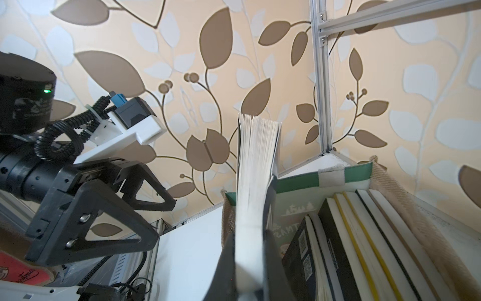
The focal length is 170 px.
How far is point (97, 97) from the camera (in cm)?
46.5
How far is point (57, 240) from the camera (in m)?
0.142
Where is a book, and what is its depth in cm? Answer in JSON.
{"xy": [248, 228], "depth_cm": 8.3}
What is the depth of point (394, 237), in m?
0.202
